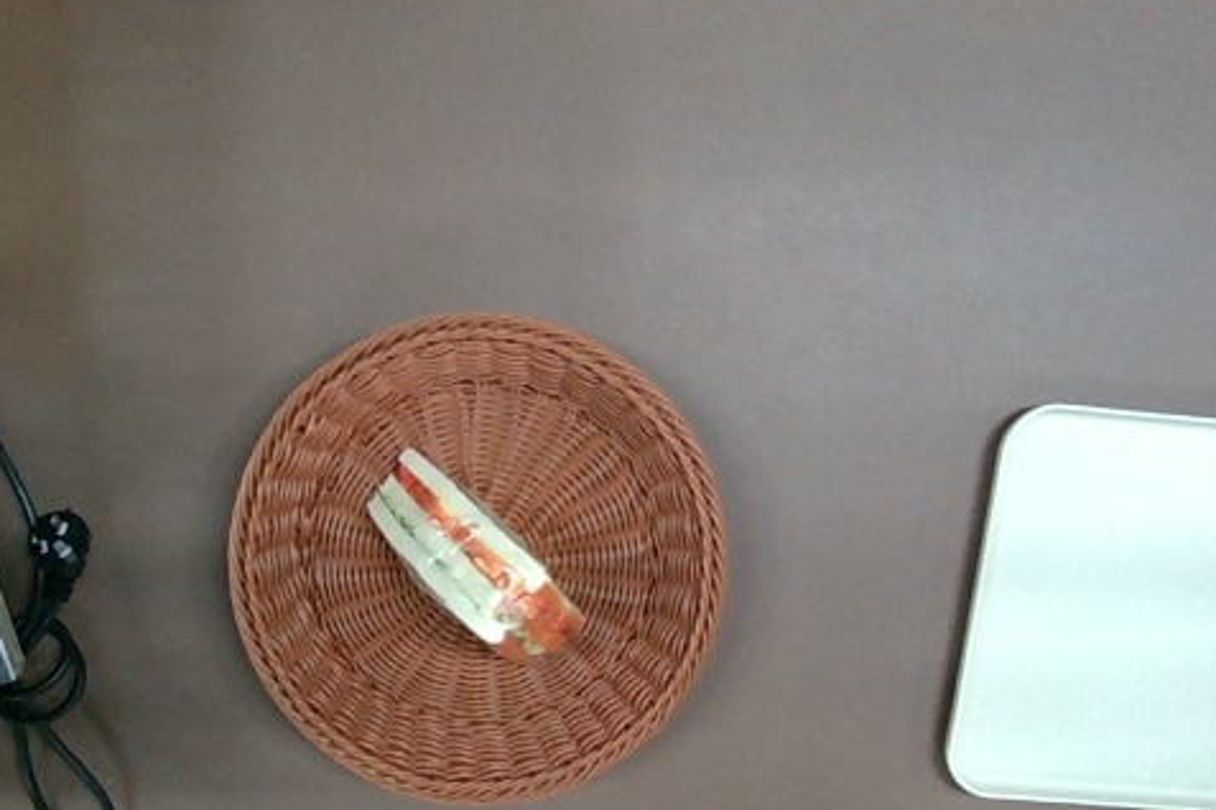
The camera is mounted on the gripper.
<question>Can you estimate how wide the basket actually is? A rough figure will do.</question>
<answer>29 cm, roughly.</answer>
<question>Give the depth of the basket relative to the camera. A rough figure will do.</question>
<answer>Around 61 cm.</answer>
